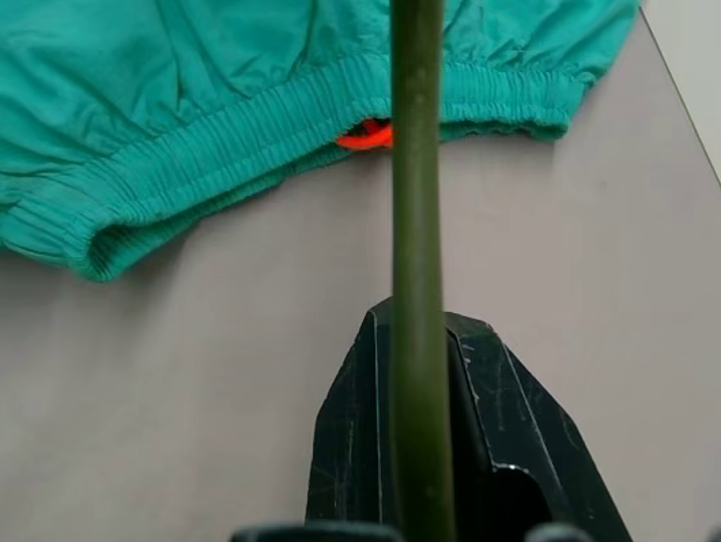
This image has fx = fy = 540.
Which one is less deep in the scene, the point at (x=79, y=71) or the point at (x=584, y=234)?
Of the point at (x=79, y=71) and the point at (x=584, y=234), the shallower in depth is the point at (x=79, y=71).
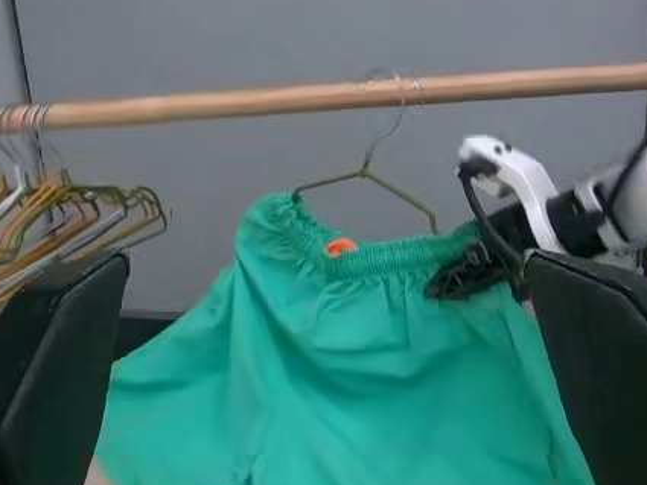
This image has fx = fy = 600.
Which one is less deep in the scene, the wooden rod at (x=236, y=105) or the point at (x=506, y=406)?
Of the wooden rod at (x=236, y=105) and the point at (x=506, y=406), the shallower in depth is the point at (x=506, y=406).
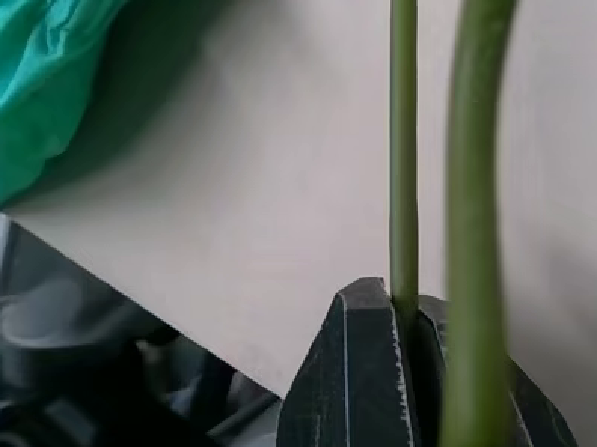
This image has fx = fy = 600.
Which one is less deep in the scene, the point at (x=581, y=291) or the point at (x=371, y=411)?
Of the point at (x=581, y=291) and the point at (x=371, y=411), the shallower in depth is the point at (x=371, y=411).
